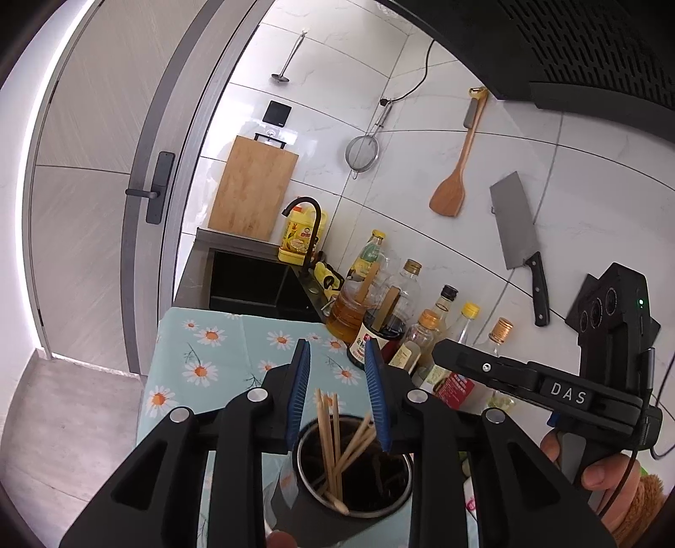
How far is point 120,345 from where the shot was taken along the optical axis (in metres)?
0.943

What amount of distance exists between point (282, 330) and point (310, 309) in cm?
19.9

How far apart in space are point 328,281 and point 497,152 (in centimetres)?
63.8

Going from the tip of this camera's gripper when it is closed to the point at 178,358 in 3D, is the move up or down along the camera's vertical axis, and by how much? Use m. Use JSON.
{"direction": "down", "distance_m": 0.096}

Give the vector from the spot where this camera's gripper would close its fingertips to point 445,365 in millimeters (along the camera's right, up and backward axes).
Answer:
(68, -18, -21)

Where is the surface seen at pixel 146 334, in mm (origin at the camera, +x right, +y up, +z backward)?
(-929, -253, -986)

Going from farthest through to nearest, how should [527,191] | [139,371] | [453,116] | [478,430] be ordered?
[139,371]
[453,116]
[527,191]
[478,430]

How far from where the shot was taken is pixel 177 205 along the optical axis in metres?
0.818

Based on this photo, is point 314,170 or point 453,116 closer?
point 453,116

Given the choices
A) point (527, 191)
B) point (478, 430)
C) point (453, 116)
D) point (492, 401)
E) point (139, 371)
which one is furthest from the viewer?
point (139, 371)

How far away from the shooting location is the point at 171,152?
0.721 m

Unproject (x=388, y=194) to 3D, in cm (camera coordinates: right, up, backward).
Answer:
(15.2, 27.4, -77.2)

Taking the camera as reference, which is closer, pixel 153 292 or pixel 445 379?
pixel 445 379

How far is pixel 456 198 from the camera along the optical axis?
0.531 metres

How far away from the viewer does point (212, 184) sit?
83.8cm

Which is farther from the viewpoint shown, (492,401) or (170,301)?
(170,301)

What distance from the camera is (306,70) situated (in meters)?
0.743

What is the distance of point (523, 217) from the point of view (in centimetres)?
37.8

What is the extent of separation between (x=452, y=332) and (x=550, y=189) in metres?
0.334

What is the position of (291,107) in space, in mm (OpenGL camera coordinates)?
(-179, 651, -800)

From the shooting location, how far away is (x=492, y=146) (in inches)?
17.83

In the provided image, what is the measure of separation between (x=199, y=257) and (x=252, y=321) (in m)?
0.372

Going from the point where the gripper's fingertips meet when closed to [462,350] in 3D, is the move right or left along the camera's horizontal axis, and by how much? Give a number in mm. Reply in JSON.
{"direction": "right", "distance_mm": 78}

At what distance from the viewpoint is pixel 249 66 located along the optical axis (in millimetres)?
663

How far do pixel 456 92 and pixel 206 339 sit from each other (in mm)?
887

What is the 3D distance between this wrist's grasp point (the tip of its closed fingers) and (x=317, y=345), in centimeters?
47.0

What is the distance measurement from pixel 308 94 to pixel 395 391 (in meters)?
1.044
